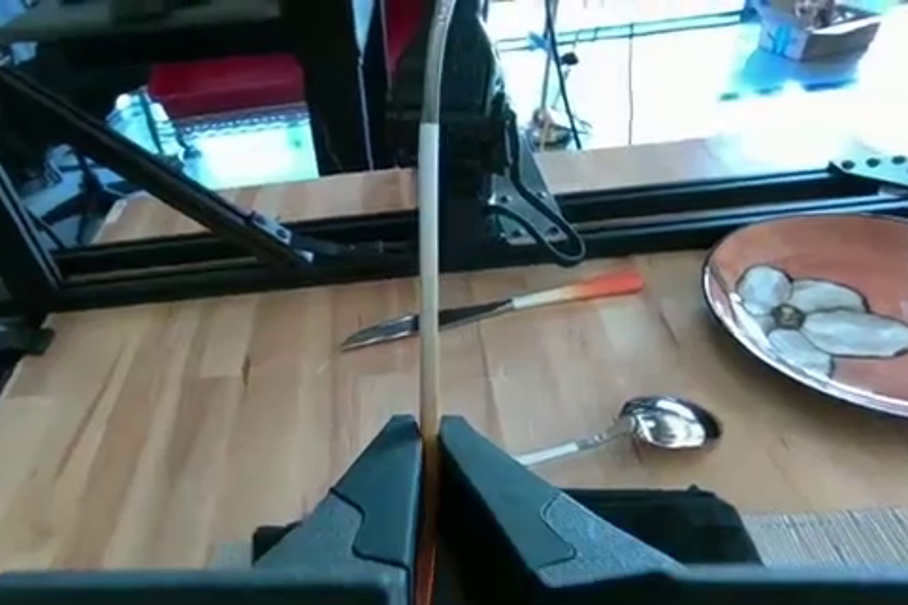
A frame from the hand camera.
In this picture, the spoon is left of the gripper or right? Right.
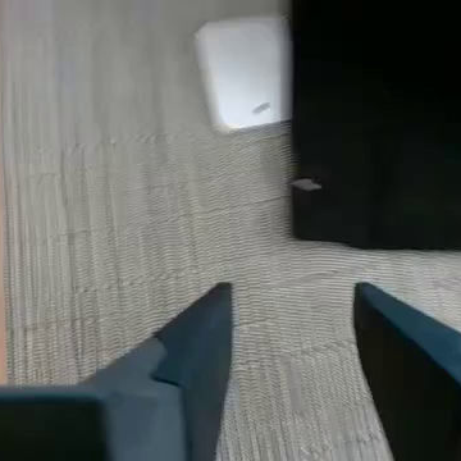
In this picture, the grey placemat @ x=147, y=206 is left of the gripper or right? Left.
